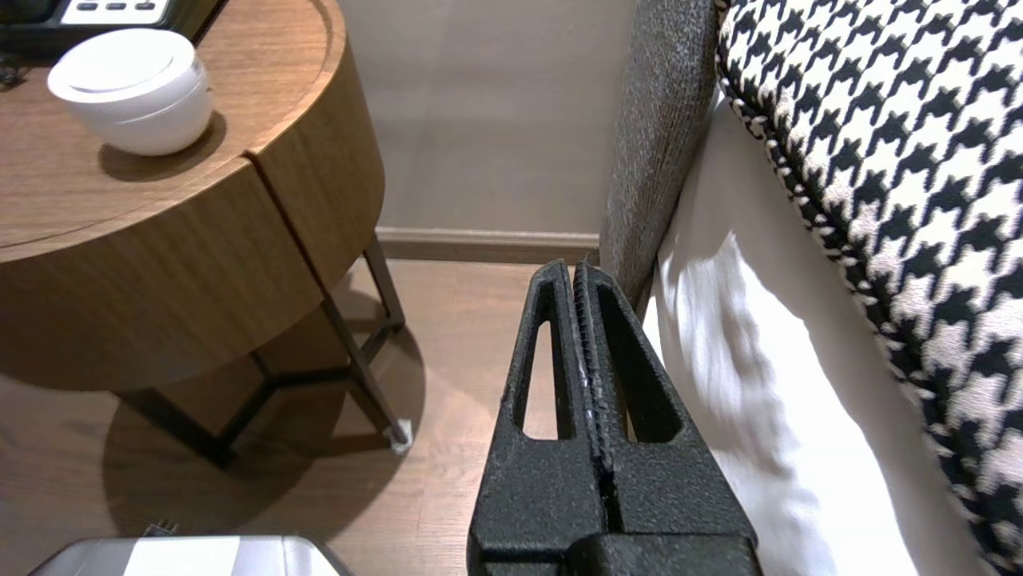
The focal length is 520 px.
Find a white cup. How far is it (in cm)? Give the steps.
Position in the image: (129, 81)
Opposite edges: (94, 133), (187, 40)
Apparent span = sqrt((187 - 94)**2 + (133 - 40)**2) = 132 px
Real span ~ 8.0 cm
Distance from the camera = focal length * real span / apparent span = 520 * 8.0 / 132 = 31.5 cm
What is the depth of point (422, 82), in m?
0.72
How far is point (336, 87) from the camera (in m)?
0.40
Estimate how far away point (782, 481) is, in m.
0.28
